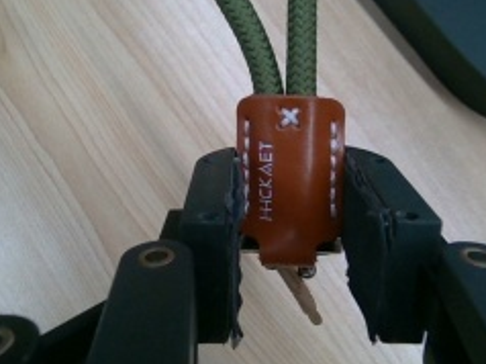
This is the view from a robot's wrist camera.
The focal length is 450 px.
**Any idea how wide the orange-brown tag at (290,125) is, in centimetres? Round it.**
About 2 cm.

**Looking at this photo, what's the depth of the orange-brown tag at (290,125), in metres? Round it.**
About 0.09 m.

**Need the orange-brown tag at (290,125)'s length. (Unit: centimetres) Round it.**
About 4 cm.

